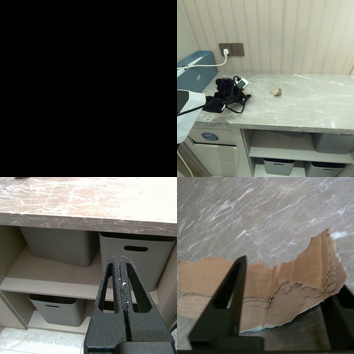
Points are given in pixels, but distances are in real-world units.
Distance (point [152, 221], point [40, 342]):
101.1 cm
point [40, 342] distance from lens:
107.7 cm
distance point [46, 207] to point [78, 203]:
8.1 cm
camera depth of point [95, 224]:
41.3 cm
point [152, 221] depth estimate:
37.7 cm
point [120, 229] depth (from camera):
40.9 cm
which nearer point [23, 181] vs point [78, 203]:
point [78, 203]
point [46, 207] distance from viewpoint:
44.5 cm
